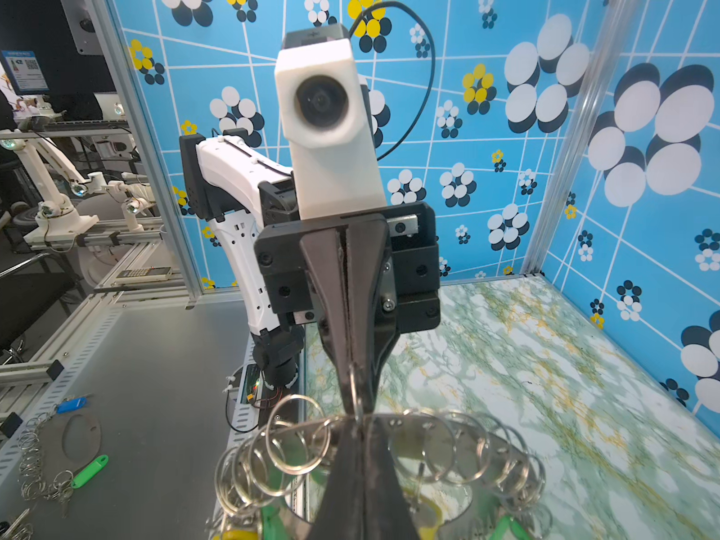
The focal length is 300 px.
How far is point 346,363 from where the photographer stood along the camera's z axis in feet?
0.370

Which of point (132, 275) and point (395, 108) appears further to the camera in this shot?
point (132, 275)

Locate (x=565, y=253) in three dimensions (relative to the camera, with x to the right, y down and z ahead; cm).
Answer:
(58.4, -4.5, 86.6)

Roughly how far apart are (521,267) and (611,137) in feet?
1.312

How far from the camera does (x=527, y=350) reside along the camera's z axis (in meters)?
0.690

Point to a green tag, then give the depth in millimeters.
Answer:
[88,471], 480 millimeters

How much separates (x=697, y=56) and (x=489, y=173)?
39.4 centimetres

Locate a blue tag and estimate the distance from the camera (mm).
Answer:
[73,404], 566 mm

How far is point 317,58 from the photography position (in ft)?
0.382

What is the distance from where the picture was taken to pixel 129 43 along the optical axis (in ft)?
1.836

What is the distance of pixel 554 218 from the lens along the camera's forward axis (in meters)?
0.878

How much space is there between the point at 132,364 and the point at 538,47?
43.26 inches

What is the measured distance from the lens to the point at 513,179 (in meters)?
0.824

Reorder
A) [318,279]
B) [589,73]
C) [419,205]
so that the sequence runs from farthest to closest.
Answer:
[589,73] > [419,205] > [318,279]

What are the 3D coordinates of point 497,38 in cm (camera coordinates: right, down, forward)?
(29.6, -47.1, 64.4)

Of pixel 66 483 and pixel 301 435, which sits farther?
pixel 66 483

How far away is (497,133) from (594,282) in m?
0.438

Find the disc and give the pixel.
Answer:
(429, 443)

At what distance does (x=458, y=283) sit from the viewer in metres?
0.891

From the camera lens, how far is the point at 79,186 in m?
1.004
